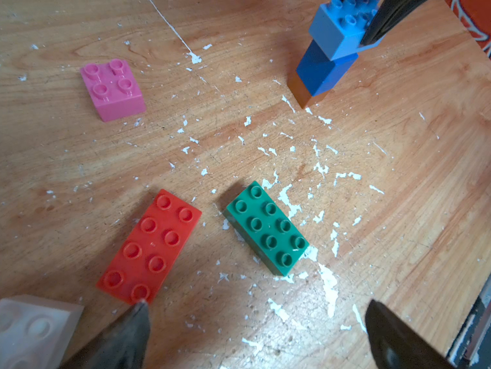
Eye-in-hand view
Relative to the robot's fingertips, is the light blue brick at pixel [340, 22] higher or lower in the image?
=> The light blue brick at pixel [340, 22] is higher in the image.
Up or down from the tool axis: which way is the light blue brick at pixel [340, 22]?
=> The gripper should go up.
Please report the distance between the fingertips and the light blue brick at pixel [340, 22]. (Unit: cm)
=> Close to 19.2 cm.
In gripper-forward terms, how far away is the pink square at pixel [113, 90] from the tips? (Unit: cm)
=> 10.9 cm.
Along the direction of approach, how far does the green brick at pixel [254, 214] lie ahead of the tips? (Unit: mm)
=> I'd say 76 mm.
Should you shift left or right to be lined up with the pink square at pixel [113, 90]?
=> Looks like left.
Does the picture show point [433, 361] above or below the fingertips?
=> In the picture, point [433, 361] is below the fingertips.
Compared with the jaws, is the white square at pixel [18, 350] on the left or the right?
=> Looks like left.
